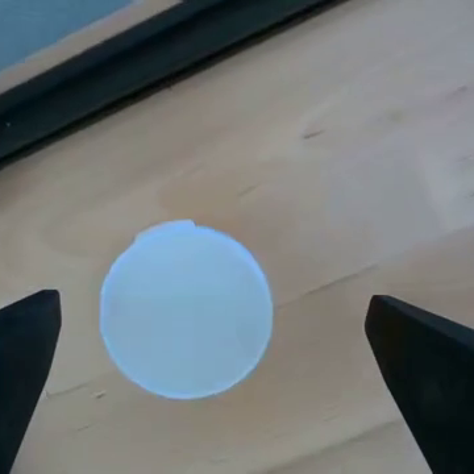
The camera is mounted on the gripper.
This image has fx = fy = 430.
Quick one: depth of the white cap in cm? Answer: 11 centimeters
